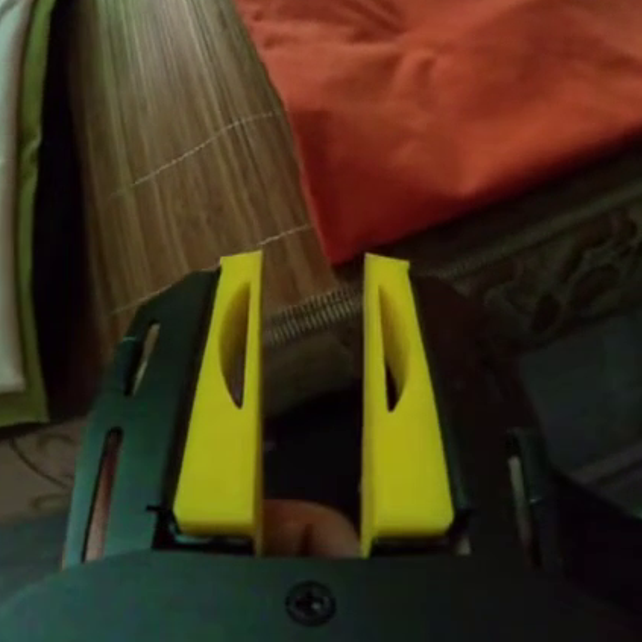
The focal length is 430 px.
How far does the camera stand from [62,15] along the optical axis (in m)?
0.304

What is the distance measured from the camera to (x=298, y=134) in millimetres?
220

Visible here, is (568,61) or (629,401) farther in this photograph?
(629,401)

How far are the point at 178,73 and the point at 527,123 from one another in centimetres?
25.2

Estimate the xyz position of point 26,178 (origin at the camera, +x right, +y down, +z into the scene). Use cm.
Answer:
(-20.7, -9.5, 24.6)

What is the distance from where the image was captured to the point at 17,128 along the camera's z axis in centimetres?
23.9

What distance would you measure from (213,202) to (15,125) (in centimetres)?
16.3

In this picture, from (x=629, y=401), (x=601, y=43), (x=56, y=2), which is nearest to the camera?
(x=601, y=43)

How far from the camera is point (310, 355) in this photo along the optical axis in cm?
25.9

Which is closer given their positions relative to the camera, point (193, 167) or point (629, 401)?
point (193, 167)

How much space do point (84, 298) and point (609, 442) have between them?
1.027 meters

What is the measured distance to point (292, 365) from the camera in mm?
262

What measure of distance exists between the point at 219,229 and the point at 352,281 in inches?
3.61

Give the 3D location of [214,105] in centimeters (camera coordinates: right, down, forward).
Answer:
(-7.5, -15.1, 27.0)

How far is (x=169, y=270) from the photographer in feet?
0.877

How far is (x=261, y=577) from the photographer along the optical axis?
5.3cm

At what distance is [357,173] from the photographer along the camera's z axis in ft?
0.739

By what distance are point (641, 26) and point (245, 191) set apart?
30.6 centimetres

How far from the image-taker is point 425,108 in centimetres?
22.8

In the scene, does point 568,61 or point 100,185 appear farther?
point 100,185

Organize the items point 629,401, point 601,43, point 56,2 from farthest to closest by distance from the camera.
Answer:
point 629,401 → point 56,2 → point 601,43

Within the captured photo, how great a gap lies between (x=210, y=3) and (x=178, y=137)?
0.421 ft

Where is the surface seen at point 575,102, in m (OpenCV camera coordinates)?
(0.156, -0.127, 0.209)
